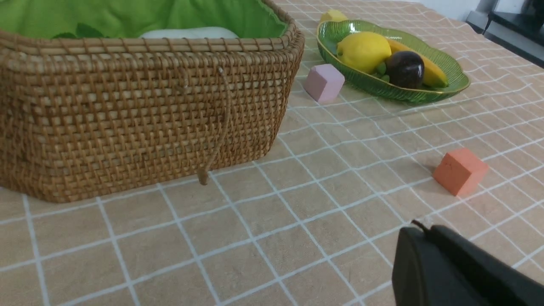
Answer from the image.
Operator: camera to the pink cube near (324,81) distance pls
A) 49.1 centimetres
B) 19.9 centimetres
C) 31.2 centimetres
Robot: A)
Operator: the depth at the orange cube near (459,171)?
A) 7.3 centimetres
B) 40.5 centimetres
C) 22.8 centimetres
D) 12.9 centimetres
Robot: B)
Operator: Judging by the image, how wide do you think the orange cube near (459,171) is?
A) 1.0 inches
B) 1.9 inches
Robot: B)
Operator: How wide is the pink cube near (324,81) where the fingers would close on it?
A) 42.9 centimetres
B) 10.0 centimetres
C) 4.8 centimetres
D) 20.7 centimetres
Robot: C)
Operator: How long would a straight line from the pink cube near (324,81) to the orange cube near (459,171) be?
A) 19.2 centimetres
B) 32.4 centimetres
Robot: A)
